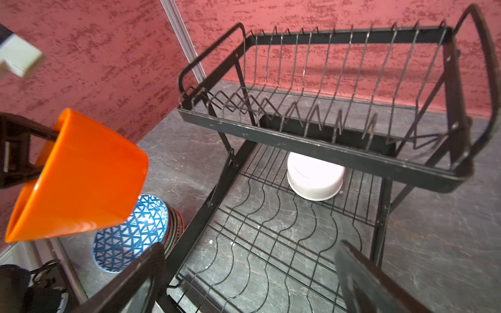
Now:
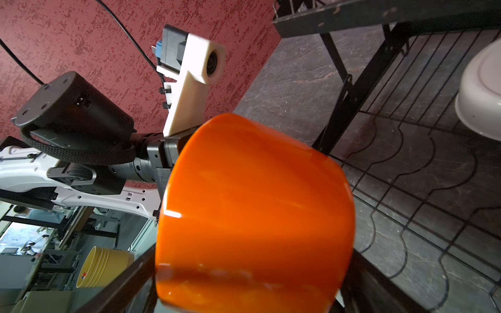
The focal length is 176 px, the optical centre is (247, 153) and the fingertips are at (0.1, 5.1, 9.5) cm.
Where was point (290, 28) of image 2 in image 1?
[191, 118]
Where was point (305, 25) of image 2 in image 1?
[201, 122]
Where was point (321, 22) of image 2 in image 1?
[211, 124]
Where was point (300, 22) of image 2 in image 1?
[198, 118]
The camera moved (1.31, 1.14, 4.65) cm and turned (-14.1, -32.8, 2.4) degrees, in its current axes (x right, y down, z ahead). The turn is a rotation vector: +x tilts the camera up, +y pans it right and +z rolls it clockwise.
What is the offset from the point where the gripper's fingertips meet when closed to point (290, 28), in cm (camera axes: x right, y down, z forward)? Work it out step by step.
In image 1: (191, 118)
Lens distortion: small, but non-square pixels can throw off triangulation
Depth by eye ≈ 15.8 cm
Right of the camera ≈ 3.9 cm
Down from the camera ≈ -10.5 cm
From the fingertips = (right, down, depth) − fingertips = (3.9, -10.5, 15.8) − (0.1, 5.1, 9.5) = (3.8, -15.6, 6.3) cm
Is that point where the fingertips would close? no
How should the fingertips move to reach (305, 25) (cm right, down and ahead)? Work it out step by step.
In image 1: (201, 122)
Lens distortion: small, but non-square pixels can throw off triangulation
Depth by eye ≈ 14.4 cm
Right of the camera ≈ 4.8 cm
Down from the camera ≈ -9.7 cm
From the fingertips = (right, down, depth) − fingertips = (4.8, -9.7, 14.4) − (0.1, 5.1, 9.5) = (4.7, -14.8, 4.9) cm
Is that point where the fingertips would close? no
